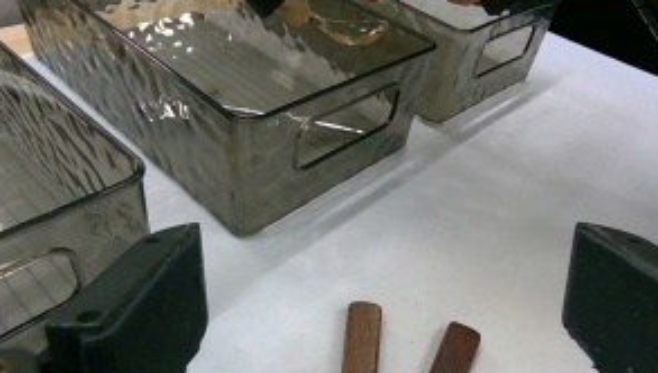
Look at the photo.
Looking through the camera, pixel [560, 61] is about 497 millimeters away.
The depth of pixel [510, 360] is 225 millimeters.
Seen from the camera, pixel [113, 140] lies further off than pixel [620, 344] by about 116 millimeters.
In terms of distance to the camera, between pixel [526, 167] and pixel [113, 367] the larger belongs to pixel [526, 167].
Pixel [510, 360] and pixel [99, 320] sit about 210 millimeters from each other.
The z-distance from the camera to pixel [99, 320] is 63 millimeters.
A straight line from pixel [526, 167] to pixel [560, 61] would be 210 millimeters long.
